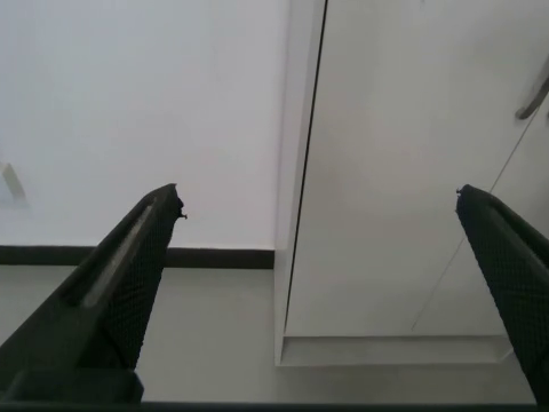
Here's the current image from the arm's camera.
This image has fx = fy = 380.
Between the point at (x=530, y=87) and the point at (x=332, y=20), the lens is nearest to the point at (x=332, y=20).
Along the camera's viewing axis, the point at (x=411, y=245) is 51.6 centimetres out.
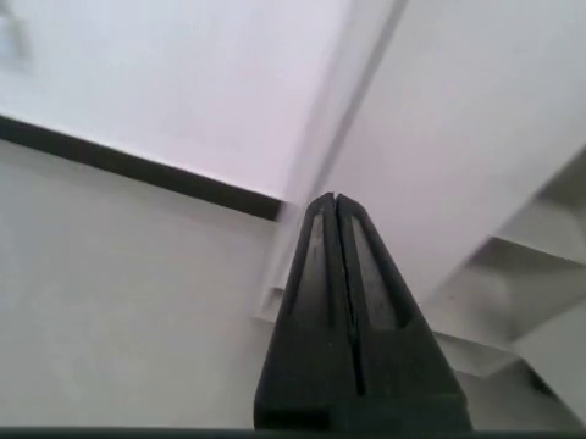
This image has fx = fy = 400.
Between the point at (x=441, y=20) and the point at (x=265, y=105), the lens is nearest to the point at (x=441, y=20).
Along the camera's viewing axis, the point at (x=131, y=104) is 73.6 centimetres out.
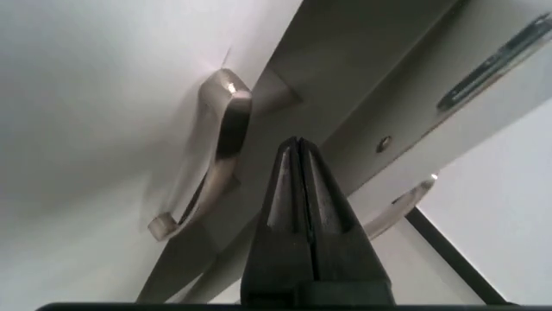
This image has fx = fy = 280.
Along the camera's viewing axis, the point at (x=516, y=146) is 82.7 centimetres out.
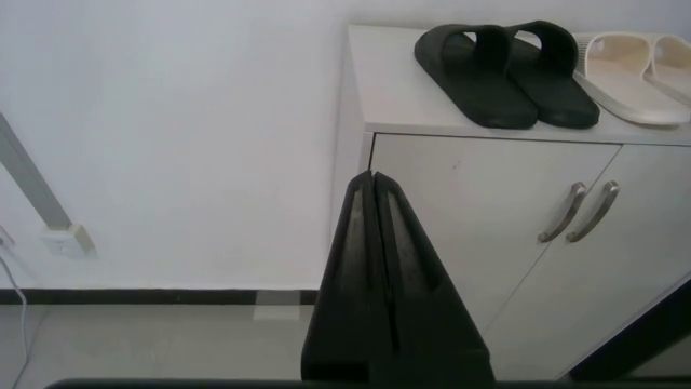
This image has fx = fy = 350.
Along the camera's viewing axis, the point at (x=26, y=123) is 56.8 centimetres out.
